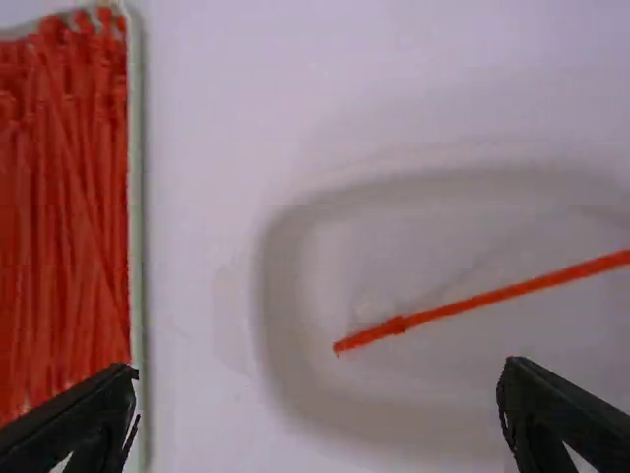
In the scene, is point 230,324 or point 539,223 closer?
point 539,223

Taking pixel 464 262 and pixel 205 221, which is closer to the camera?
pixel 464 262

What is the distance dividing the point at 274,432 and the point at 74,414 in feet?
0.66

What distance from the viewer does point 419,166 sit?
21.4 cm

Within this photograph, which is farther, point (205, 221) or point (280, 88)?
point (205, 221)

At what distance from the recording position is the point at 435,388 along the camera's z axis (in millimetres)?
212

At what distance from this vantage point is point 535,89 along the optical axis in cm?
19.4

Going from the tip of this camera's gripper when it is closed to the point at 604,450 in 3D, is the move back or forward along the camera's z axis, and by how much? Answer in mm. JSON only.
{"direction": "back", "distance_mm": 33}

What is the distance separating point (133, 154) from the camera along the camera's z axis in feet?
0.91

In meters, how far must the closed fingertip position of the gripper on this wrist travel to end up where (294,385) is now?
0.14

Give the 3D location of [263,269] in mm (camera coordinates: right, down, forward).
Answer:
(-29, 16, 214)

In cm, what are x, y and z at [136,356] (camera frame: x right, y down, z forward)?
(-13.3, 8.5, 28.4)

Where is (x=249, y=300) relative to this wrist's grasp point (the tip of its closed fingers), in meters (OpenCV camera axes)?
(-0.037, -0.003, 0.116)

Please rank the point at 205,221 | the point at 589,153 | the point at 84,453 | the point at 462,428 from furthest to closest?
the point at 205,221
the point at 462,428
the point at 589,153
the point at 84,453

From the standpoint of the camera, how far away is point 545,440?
81 millimetres

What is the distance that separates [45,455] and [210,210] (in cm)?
21.0

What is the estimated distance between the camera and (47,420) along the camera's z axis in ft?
0.22

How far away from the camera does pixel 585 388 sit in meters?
0.18

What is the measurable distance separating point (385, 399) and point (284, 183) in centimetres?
14.3

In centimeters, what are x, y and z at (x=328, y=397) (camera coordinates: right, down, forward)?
(0.7, 9.5, 23.5)

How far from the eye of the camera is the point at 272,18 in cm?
24.6

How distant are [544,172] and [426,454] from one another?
0.536 ft

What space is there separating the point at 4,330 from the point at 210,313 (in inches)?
8.33

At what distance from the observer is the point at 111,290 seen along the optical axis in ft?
0.95

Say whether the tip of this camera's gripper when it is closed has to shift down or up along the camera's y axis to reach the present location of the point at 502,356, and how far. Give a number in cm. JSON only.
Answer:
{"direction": "down", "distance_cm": 2.5}

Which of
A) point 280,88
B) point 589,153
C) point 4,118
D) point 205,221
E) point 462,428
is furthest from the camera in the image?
point 4,118

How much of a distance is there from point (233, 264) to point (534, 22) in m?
0.22
